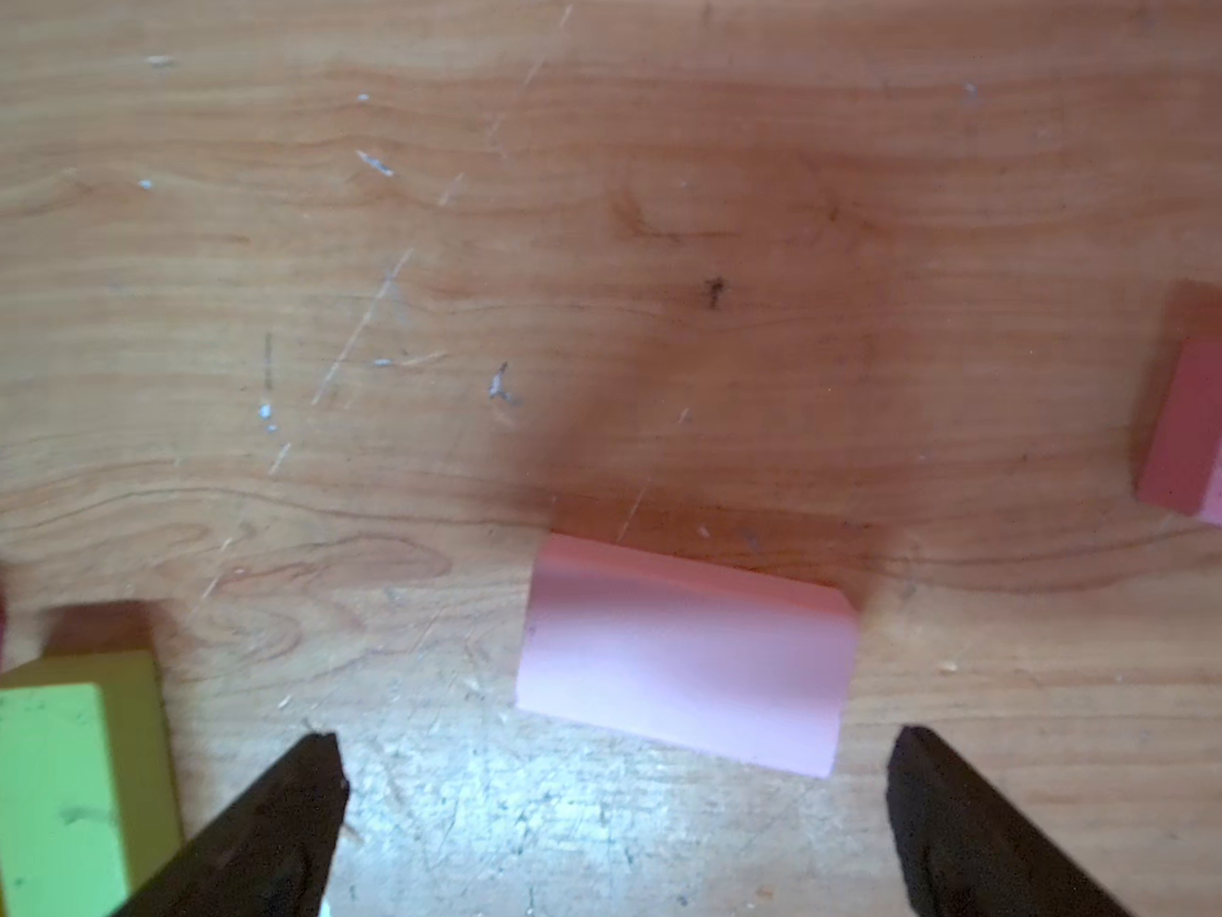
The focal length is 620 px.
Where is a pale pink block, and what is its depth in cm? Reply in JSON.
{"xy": [690, 653], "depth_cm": 11.2}
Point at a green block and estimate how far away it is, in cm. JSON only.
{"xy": [69, 719], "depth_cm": 12.9}
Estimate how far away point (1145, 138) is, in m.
0.114
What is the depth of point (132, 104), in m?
0.135
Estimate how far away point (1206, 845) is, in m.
0.124
